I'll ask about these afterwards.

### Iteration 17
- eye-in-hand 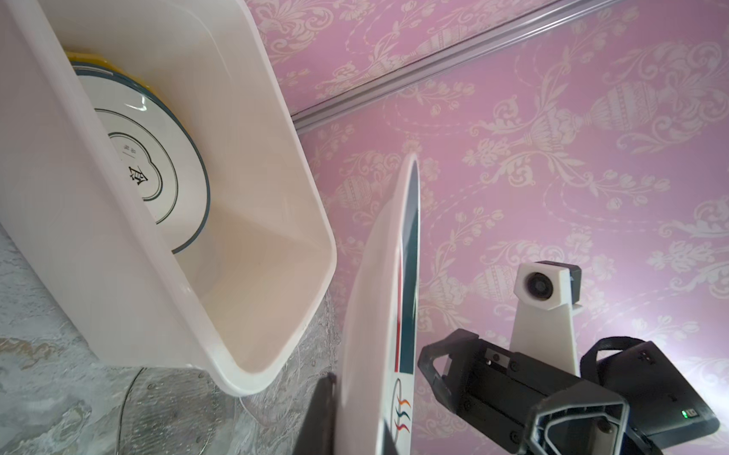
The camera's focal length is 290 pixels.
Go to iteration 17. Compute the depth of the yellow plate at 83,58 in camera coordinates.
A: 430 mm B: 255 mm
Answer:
B: 255 mm

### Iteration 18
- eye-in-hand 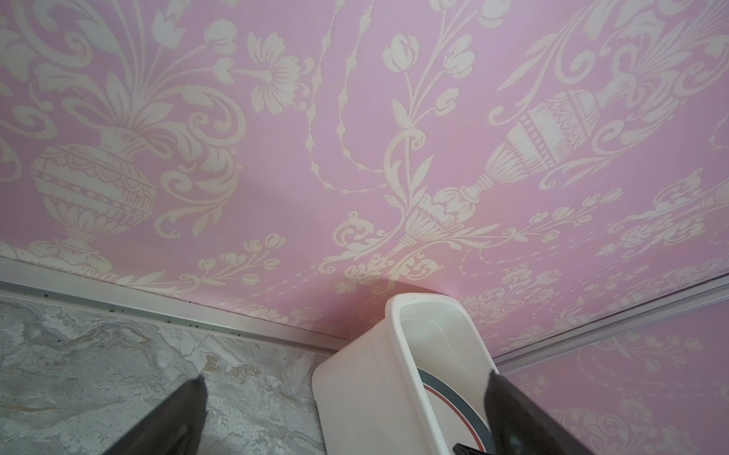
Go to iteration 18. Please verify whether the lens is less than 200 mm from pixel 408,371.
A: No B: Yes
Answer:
A: No
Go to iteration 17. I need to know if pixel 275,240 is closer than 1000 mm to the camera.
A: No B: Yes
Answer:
B: Yes
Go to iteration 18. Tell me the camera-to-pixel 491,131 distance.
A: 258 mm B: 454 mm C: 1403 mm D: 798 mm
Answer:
A: 258 mm
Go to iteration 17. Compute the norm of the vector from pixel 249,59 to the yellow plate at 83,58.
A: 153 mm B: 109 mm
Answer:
A: 153 mm
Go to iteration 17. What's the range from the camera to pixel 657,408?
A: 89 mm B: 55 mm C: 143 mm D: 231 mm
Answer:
D: 231 mm
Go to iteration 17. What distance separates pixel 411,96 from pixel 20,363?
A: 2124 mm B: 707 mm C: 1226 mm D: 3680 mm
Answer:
B: 707 mm
